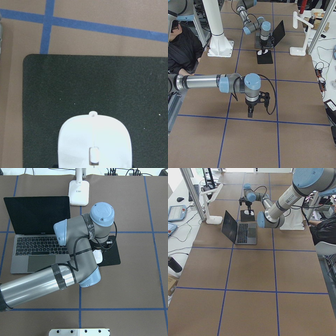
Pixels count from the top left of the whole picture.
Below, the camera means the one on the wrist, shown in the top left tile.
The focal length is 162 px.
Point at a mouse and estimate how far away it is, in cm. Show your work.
Position in the image: (95, 140)
Opposite edges: (57, 139), (130, 139)
Size in the image = 130 - 57 = 73 px
True size ~ 6.3 cm
Distance = focal length * true size / size in the image = 162 * 6.3 / 73 = 14.0 cm
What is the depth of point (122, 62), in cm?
19.3
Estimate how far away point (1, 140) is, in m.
0.199
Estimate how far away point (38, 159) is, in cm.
20.0
